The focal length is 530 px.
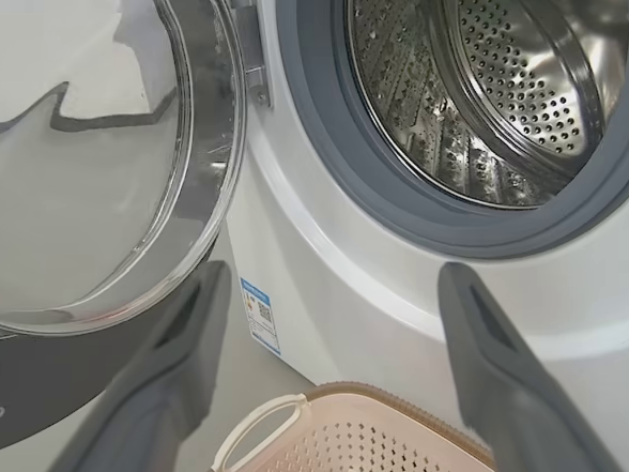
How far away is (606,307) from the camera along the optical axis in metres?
0.337

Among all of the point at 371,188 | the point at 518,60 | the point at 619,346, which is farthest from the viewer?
the point at 518,60

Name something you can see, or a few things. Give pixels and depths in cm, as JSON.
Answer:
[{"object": "hinge", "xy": [251, 20], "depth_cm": 45.4}, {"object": "basket", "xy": [383, 395], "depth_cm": 50.2}]

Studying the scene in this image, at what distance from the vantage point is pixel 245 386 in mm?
706

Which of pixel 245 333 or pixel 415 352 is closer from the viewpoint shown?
pixel 415 352

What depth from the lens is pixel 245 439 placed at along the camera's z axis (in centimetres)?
64.4

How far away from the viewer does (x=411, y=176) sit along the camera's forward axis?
0.496 meters

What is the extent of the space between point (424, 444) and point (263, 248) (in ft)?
0.868

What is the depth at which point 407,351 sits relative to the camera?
486mm

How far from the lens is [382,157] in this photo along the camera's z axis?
494 millimetres

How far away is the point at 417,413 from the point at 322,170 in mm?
238

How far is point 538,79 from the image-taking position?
604 millimetres

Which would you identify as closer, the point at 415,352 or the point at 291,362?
the point at 415,352

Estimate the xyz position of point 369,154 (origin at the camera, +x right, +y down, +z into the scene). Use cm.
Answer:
(5.2, -7.5, 48.5)

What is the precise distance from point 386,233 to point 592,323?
180 mm

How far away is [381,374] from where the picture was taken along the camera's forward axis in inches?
21.04

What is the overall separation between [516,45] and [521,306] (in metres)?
0.363

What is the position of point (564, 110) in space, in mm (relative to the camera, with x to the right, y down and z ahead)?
(294, -146, 600)
